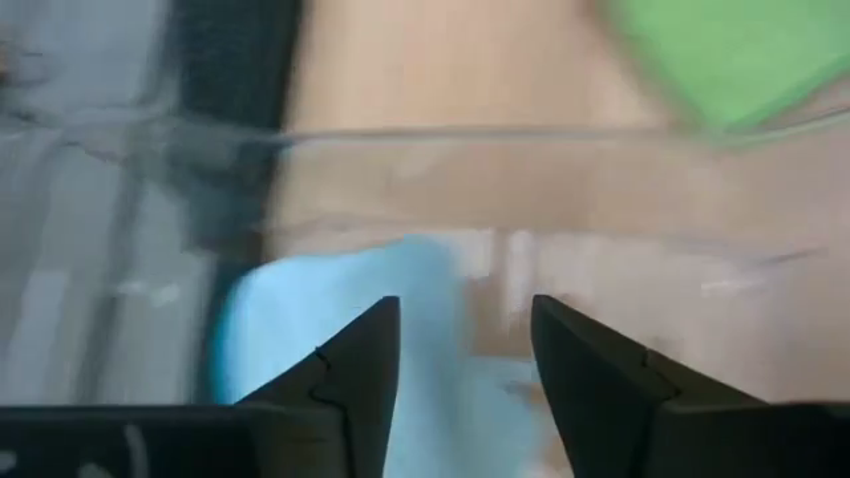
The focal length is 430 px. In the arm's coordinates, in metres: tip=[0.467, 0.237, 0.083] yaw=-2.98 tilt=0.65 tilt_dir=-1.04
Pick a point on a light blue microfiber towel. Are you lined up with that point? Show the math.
Light blue microfiber towel: pixel (465, 433)
Going straight down, the gripper lands at: (501, 330)
Error right in the image ≈ -0.016 m
Error up in the image ≈ -0.041 m
Image right, in the arm's axes = (cos(yaw), sin(yaw)) = (cos(-2.98), sin(-2.98)) = (-0.987, -0.161)
Image up, in the arm's axes = (-sin(yaw), cos(yaw)) = (0.161, -0.987)
Move = error right × image right + error up × image up = -0.016 × (-0.987, -0.161) + (-0.041) × (0.161, -0.987) = (0.009, 0.043) m
New position = tip + move = (0.467, 0.237) + (0.009, 0.043) = (0.476, 0.280) m
Distance to move = √(0.009² + 0.043²) = 0.044 m
Lined up (within 0.02 m)? 0.044 ≥ 0.02, so no
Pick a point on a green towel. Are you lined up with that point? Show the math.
Green towel: pixel (741, 53)
Going straight down, the gripper lands at: (501, 330)
Error right in the image ≈ 0.103 m
Error up in the image ≈ 0.109 m
Image right, in the arm's axes = (cos(yaw), sin(yaw)) = (cos(-2.98), sin(-2.98)) = (-0.987, -0.161)
Image up, in the arm's axes = (-sin(yaw), cos(yaw)) = (0.161, -0.987)
Move = error right × image right + error up × image up = 0.103 × (-0.987, -0.161) + 0.109 × (0.161, -0.987) = (-0.084, -0.124) m
New position = tip + move = (0.467, 0.237) + (-0.084, -0.124) = (0.383, 0.113) m
Distance to move = √((-0.084)² + (-0.124)²) = 0.150 m
Lined up (within 0.02 m)? 0.150 ≥ 0.02, so no
